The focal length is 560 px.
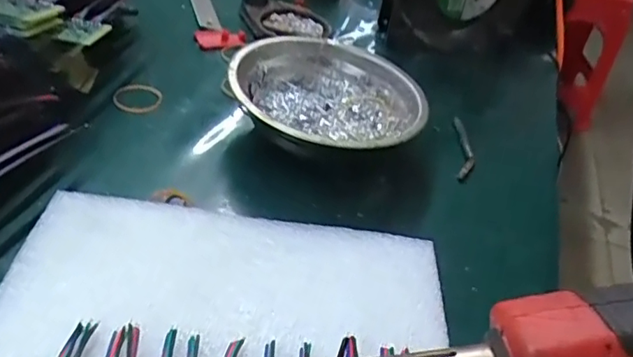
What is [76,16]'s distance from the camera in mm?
360

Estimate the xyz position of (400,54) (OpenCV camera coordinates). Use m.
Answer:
(0.080, -0.118, 0.534)

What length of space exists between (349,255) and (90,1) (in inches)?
9.70

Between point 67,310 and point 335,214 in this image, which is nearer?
point 67,310

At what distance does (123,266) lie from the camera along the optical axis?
26.5cm

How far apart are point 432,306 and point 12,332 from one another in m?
0.19

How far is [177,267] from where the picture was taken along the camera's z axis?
0.881 ft

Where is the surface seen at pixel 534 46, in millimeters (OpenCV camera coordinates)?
(193, -116, 495)

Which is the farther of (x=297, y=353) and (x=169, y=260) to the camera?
(x=169, y=260)

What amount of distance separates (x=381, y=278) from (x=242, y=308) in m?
0.07

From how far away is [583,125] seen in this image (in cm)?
154.5

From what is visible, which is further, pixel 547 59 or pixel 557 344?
pixel 547 59

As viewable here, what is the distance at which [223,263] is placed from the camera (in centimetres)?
27.7

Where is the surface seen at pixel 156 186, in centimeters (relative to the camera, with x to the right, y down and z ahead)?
(-9.7, 0.5, 34.0)

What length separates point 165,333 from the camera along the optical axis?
24.2 centimetres

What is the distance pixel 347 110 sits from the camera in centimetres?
40.2

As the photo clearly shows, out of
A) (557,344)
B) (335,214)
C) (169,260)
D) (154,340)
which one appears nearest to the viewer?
(557,344)

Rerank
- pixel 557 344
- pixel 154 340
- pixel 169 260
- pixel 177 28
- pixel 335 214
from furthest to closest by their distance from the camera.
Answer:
1. pixel 177 28
2. pixel 335 214
3. pixel 169 260
4. pixel 154 340
5. pixel 557 344

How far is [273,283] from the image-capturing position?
10.78 inches

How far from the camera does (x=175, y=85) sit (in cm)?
41.6

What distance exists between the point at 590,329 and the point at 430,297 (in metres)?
0.15

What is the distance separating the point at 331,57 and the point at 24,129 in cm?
21.2

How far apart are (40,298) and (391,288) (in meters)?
0.16
